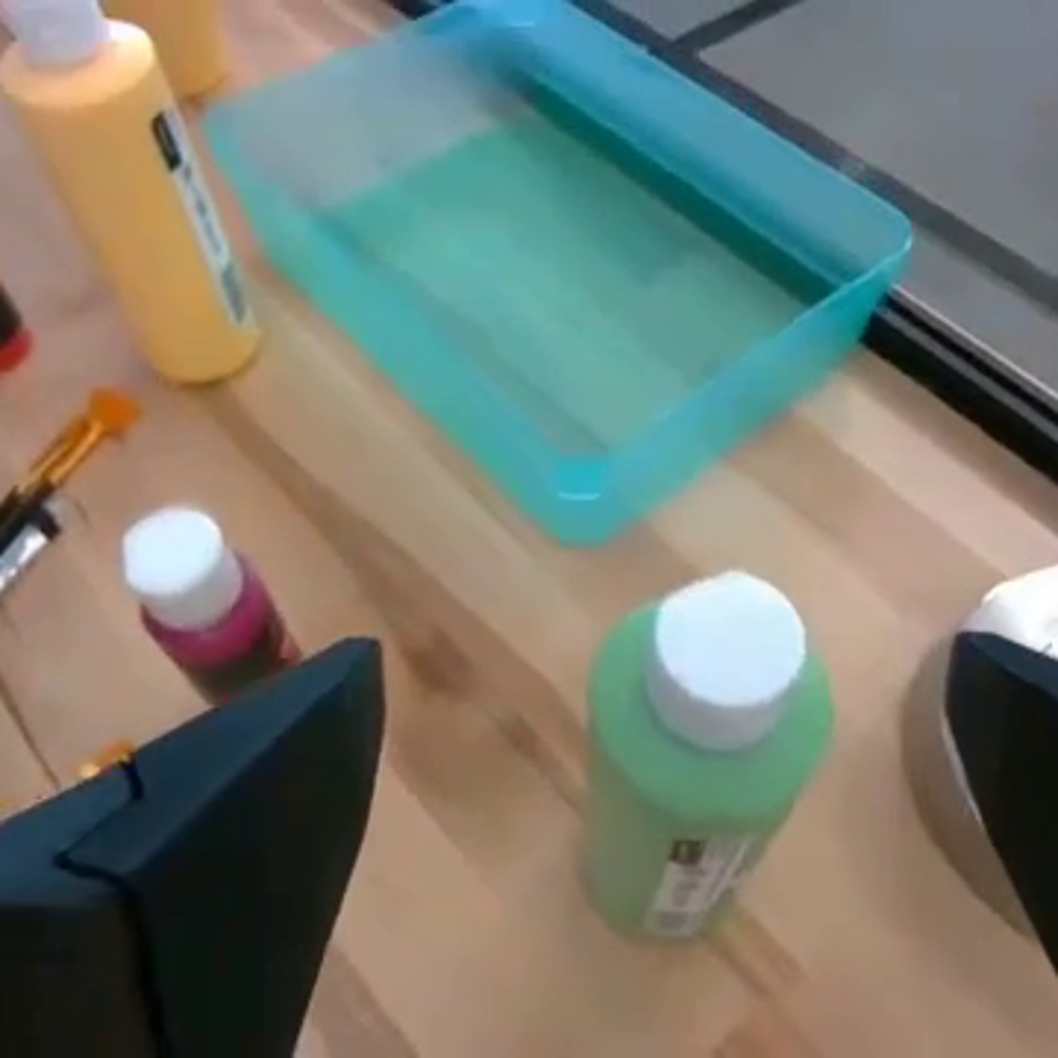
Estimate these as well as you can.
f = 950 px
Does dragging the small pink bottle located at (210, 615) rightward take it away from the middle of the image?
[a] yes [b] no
b
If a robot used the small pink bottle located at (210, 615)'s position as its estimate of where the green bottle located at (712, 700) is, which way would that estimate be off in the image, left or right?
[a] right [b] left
b
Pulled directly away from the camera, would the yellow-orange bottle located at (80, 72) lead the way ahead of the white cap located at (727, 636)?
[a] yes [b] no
a
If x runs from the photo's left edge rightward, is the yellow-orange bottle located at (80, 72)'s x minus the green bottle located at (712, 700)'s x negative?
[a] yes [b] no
a
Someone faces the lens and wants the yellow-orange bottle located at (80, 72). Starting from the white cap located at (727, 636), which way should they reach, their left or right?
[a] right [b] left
a
